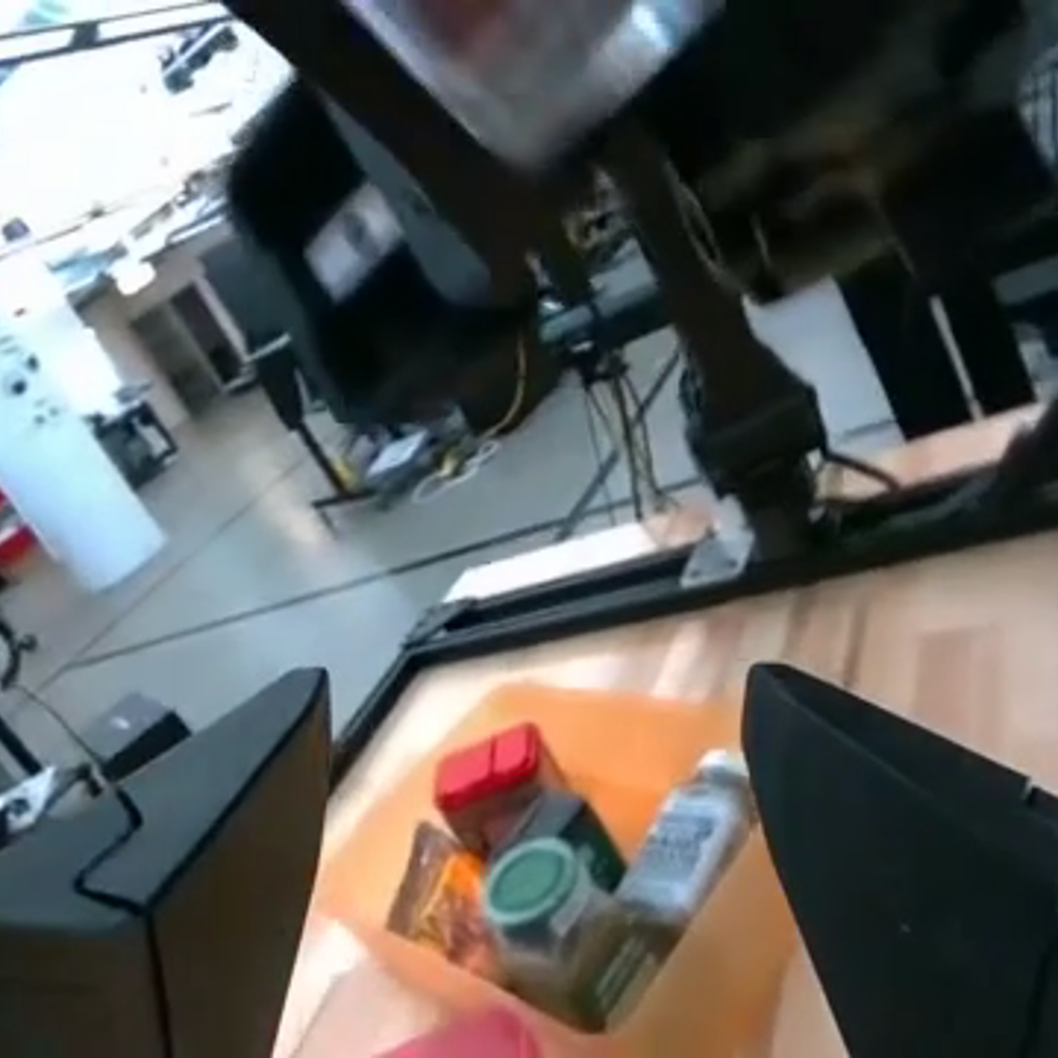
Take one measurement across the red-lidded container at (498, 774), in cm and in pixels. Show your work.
Physical size ≈ 7.0 cm
Opposite edges: (448, 822), (542, 738)
Size in pixels = sqrt((542 - 448)^2 + (822 - 738)^2) = 126 px
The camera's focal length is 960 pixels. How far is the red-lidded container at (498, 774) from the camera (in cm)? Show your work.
Depth = focal length * physical size / size in pixels = 960 * 7.0 / 126 = 53.3 cm
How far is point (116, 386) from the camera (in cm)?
597.1
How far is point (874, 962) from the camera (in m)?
0.080
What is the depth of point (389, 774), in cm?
76.7
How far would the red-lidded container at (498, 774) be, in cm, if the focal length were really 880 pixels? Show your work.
Depth = focal length * physical size / size in pixels = 880 * 7.0 / 126 = 48.9 cm
